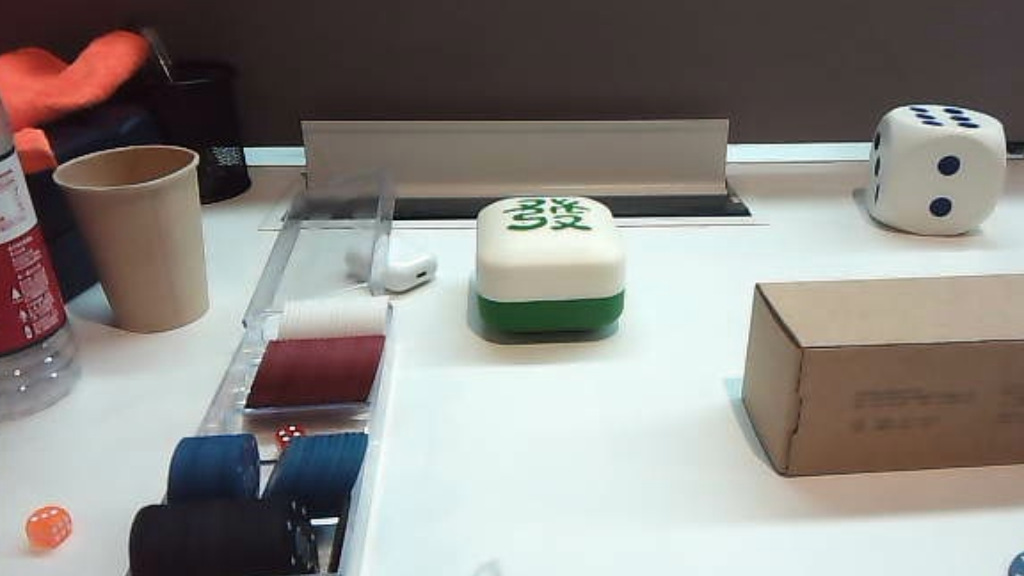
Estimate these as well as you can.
> If the bottle at column 32, row 367 were moved to exactly where the big die at column 937, row 160 is, would it look bigger in the photo?
no
> Suppose the image were accidentally flipped horizontally. Would the bottle at column 32, row 367 then show up to the right or left of the big die at column 937, row 160?
right
> After a vertical flip (top swapped with bottom), which half of the image would the big die at column 937, row 160 be in, right or left?
right
> For a time-of-flight sensor at the lens, would the big die at column 937, row 160 or the bottle at column 32, row 367 return its echo earlier? Answer the bottle at column 32, row 367 or the big die at column 937, row 160.
the bottle
